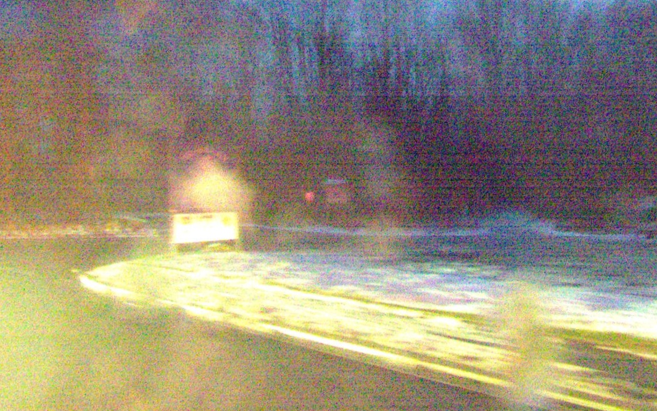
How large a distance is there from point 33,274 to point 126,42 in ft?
43.1

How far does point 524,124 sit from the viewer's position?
55483 millimetres

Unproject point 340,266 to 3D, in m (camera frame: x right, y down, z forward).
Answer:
(0.29, 1.28, 13.48)

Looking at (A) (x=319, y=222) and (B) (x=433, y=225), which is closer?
(B) (x=433, y=225)

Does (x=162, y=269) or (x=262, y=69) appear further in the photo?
(x=262, y=69)

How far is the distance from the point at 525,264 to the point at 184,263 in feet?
25.0

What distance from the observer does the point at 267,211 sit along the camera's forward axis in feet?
126

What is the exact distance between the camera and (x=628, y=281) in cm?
1082

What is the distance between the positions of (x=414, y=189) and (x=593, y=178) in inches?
910

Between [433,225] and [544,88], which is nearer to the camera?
[433,225]

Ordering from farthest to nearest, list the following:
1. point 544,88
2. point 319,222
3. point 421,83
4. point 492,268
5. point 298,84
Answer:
point 298,84
point 421,83
point 544,88
point 319,222
point 492,268

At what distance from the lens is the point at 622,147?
126 feet

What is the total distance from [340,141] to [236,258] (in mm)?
23962

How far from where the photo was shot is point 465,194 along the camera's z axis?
33365mm

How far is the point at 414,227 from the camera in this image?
1221 inches

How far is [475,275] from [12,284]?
811 cm

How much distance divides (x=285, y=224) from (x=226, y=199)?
18706 millimetres

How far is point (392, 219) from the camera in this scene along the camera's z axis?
30.8m

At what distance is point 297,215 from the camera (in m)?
35.0

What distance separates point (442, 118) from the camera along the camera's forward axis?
64886 millimetres

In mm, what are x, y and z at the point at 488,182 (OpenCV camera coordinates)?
(15213, -2076, 56863)

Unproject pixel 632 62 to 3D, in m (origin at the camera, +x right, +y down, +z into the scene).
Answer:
(21.24, -9.76, 40.33)

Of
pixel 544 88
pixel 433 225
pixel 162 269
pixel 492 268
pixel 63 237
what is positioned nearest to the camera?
pixel 162 269
